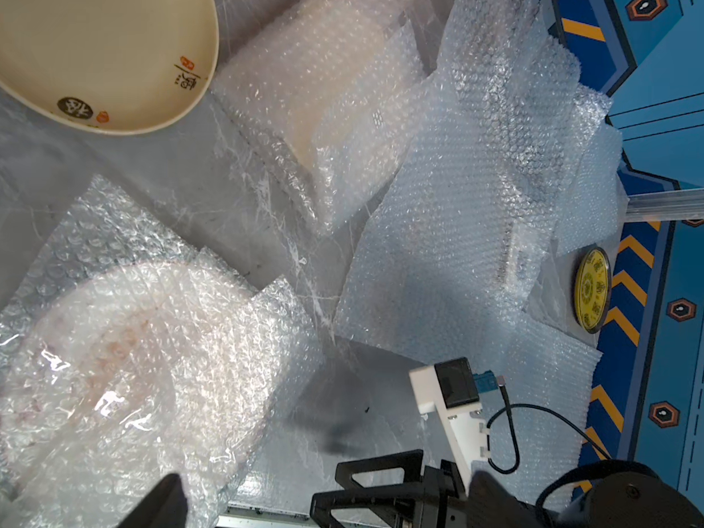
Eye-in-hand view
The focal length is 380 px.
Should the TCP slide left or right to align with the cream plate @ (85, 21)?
Left

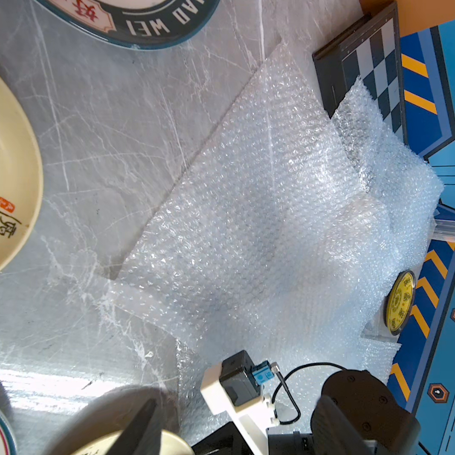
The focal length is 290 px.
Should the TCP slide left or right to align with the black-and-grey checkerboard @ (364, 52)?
Right

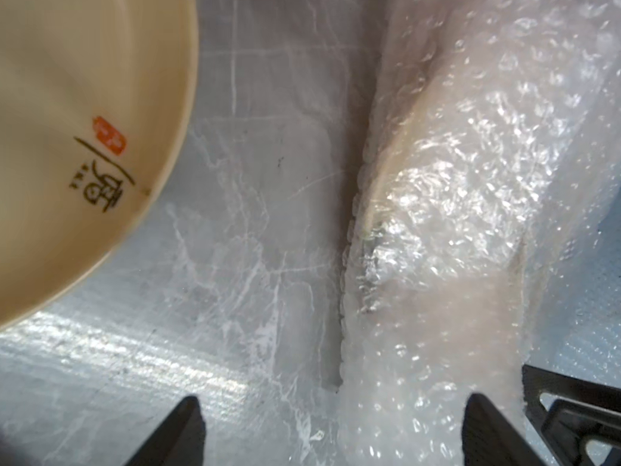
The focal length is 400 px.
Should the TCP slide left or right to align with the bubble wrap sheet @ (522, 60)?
Right

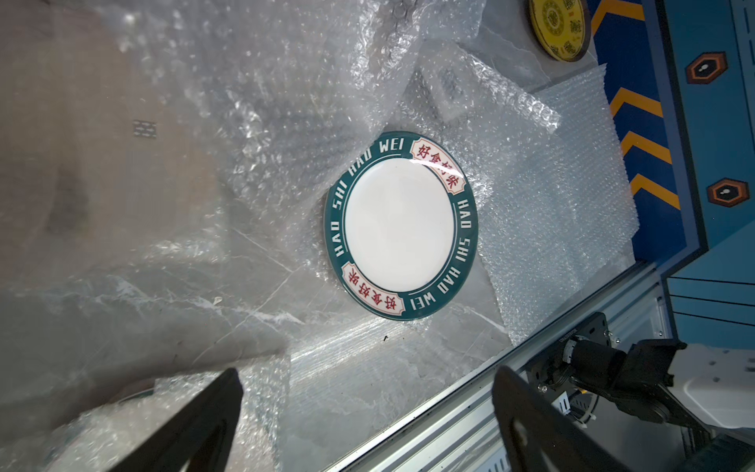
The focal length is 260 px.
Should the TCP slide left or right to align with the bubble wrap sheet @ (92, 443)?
Left

